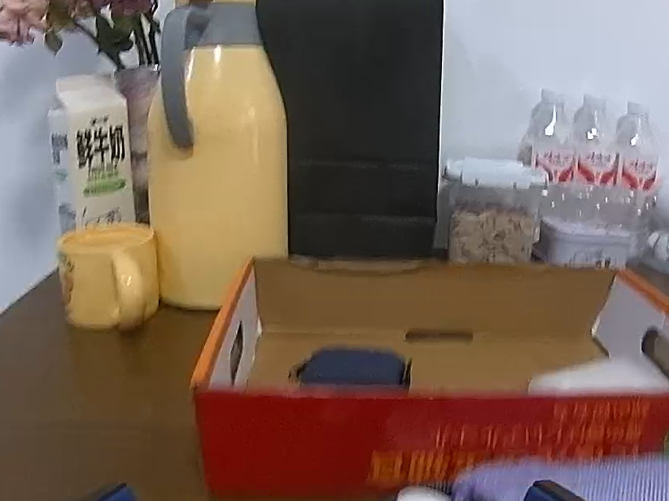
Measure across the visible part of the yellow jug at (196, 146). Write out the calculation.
Actual size ~ 13.4 cm
Edge pixels: (147, 148), (287, 145)
Size in the image = sqrt((287 - 147)**2 + (148 - 145)**2) = 140 px
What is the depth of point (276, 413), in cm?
29.5
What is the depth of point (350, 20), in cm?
61.1
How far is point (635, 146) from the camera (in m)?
0.72
